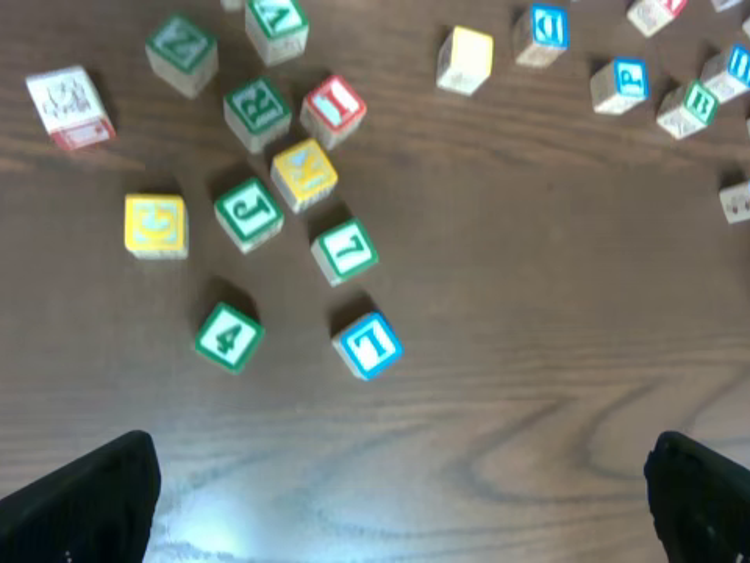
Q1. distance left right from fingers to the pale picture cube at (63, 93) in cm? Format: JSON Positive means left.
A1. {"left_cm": 18.4}

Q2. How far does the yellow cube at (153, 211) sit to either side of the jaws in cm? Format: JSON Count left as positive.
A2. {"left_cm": 13.7}

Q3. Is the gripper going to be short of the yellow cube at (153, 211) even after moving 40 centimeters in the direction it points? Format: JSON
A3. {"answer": false}

